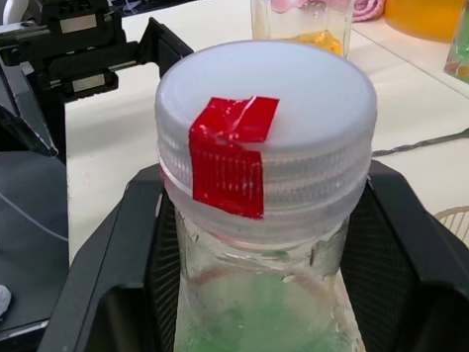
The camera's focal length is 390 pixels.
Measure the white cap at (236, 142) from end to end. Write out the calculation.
True size ~ 3.4 cm
Opposite edges: (158, 142), (370, 142)
Apparent size = 370 - 158 = 212 px
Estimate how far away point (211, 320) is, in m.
0.08
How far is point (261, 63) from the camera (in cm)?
7.4
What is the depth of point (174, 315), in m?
0.07
